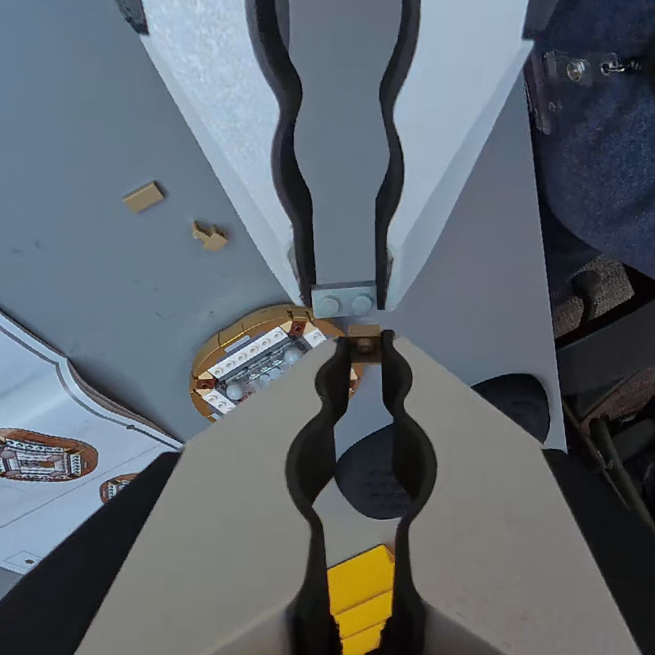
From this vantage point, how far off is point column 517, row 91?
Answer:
0.285 meters
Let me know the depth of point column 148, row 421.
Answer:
0.366 meters
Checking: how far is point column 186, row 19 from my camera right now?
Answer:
0.108 meters
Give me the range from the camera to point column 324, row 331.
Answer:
0.333 meters
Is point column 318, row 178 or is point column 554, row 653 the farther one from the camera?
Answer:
point column 318, row 178
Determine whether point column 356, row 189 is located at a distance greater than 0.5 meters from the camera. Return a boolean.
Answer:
false
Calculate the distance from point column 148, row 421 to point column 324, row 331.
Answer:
0.128 meters
